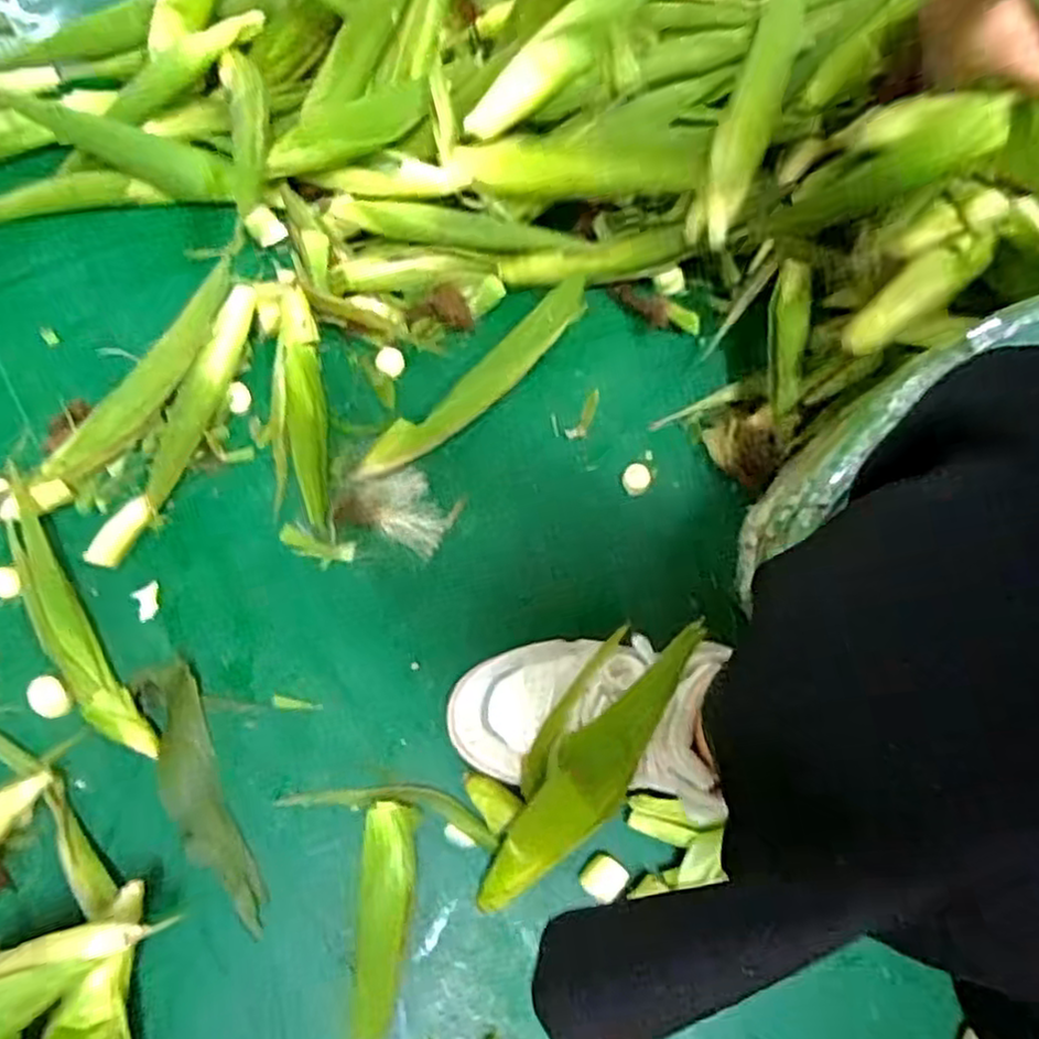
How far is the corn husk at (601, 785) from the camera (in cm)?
47.6
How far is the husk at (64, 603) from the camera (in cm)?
55.6
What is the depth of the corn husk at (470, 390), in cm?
62.2
